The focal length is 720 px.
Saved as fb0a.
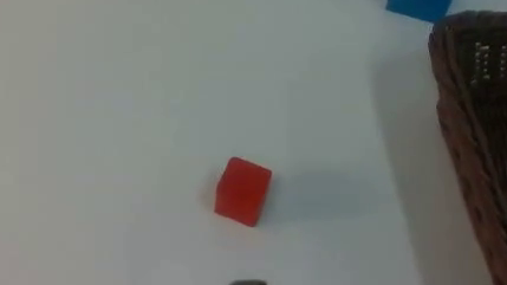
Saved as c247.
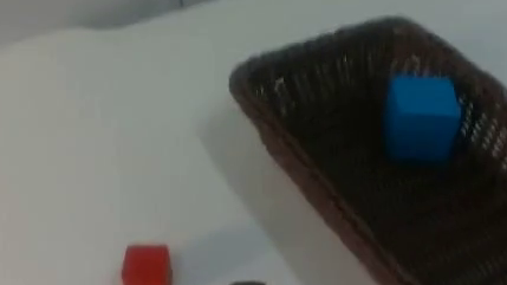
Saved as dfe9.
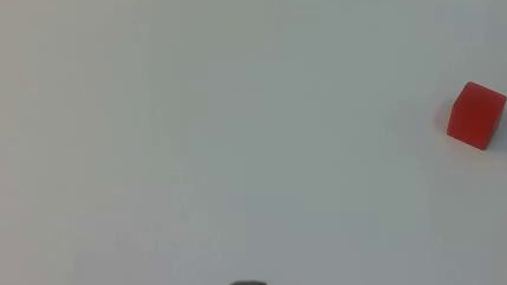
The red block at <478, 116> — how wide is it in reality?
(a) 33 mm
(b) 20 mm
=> (a) 33 mm
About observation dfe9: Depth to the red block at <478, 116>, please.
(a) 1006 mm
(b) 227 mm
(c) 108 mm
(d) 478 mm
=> (d) 478 mm
